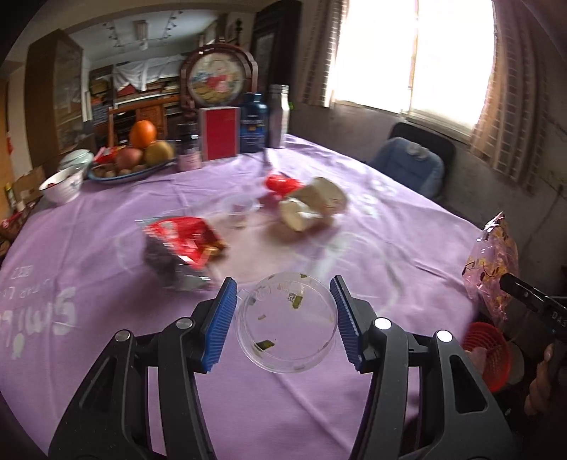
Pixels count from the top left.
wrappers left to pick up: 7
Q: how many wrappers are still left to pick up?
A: There are 7 wrappers left to pick up.
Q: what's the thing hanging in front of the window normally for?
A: It's a curtain, used to block light and give privacy.
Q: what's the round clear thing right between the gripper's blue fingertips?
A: a clear round plastic lid
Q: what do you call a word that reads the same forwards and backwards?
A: It's called a palindrome.
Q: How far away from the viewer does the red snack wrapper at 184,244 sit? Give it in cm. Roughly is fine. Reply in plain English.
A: The camera depth at the red snack wrapper at 184,244 is 21 cm.
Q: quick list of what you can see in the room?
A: I can see a table with a purple cloth, a plate of fruit, bottles, wrappers, a clear lid, a blue chair, a red basket and a curtained window.
